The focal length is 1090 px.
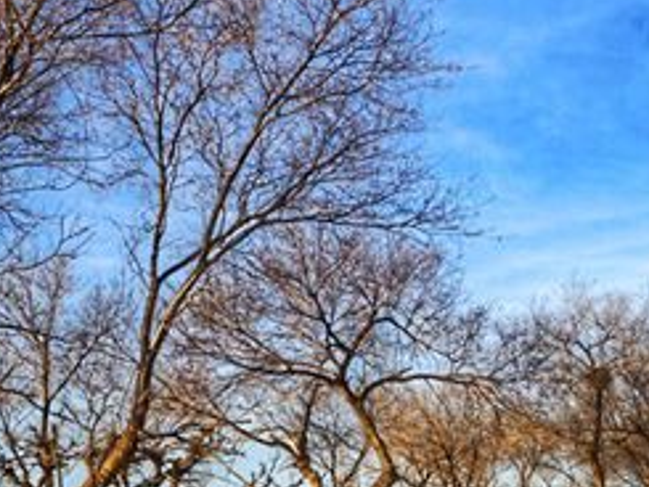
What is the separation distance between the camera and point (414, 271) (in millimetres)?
24710

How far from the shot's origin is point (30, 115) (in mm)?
12466

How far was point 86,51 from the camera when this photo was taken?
12.5m

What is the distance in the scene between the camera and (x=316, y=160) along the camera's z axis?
1419 centimetres

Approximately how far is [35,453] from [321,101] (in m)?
8.14

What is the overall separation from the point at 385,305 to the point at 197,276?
444 inches

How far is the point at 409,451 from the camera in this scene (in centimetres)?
2952

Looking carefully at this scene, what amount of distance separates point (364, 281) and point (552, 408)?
24.1 ft

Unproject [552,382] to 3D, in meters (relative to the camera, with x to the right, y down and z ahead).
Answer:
(4.99, 3.05, 24.04)

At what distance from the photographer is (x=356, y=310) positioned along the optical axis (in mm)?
24473

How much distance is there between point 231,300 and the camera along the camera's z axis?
23361 mm

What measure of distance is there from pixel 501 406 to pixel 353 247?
4.56 metres

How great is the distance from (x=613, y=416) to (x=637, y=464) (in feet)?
17.4

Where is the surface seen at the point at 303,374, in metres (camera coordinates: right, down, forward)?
(-0.47, 2.89, 24.11)

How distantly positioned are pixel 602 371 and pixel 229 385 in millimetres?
11165

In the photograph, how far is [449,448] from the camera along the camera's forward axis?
27966 millimetres

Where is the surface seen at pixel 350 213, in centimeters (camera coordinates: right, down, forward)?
(34, -40, 1427)

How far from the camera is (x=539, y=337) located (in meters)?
23.7
